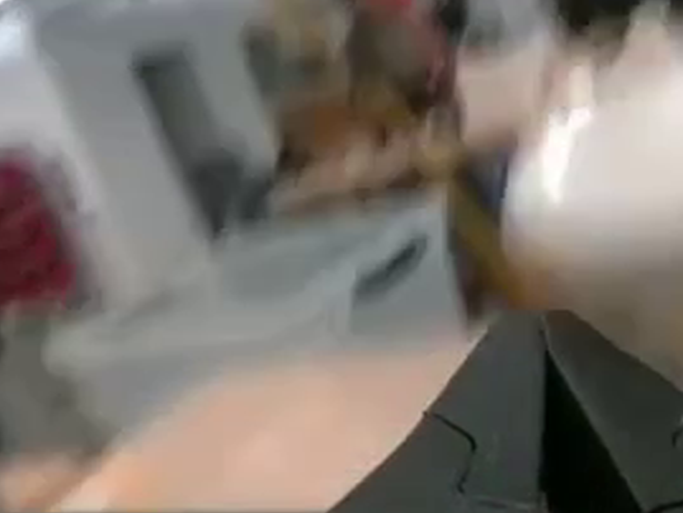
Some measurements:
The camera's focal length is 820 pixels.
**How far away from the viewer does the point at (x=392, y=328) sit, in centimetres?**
89.8 cm

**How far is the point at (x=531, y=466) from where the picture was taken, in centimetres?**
6.5 cm

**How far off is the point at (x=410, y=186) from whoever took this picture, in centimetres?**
252.9 cm

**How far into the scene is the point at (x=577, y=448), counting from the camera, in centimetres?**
8.0 cm

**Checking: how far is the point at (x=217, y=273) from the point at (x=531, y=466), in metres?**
1.156 m

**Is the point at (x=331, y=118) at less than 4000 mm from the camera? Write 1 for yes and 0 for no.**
1

